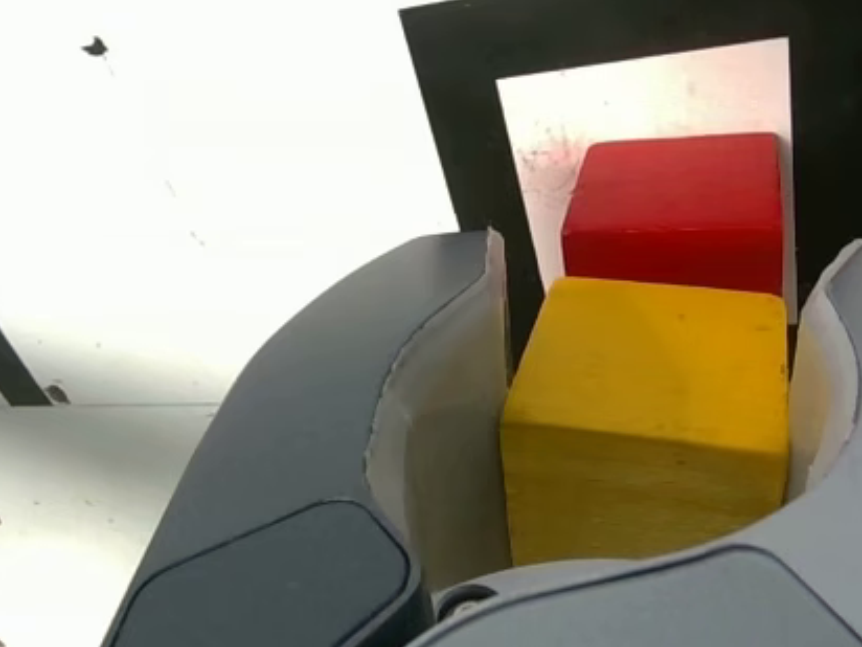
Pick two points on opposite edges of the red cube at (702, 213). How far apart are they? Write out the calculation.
Actual size ≈ 4.0 cm
Endpoints: (565, 213), (785, 213)
Size in pixels = 785 - 565 = 220 px
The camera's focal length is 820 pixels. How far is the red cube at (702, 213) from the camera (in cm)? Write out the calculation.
Distance = focal length · actual size / size in pixels = 820 · 4.0 / 220 = 14.9 cm
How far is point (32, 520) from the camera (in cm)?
33.8
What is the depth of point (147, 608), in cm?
6.8
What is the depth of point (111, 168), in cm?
22.1
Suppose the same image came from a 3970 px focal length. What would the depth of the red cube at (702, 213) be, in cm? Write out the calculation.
Distance = focal length · actual size / size in pixels = 3970 · 4.0 / 220 = 72.2 cm
